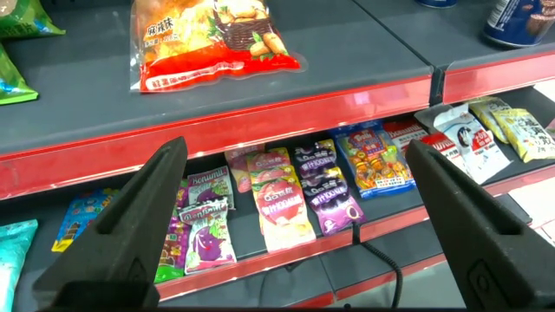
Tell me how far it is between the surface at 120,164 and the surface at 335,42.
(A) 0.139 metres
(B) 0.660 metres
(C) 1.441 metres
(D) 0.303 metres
(D)
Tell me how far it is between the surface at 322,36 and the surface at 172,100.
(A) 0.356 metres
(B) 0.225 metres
(B)
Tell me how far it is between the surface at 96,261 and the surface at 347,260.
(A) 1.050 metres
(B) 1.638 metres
(A)
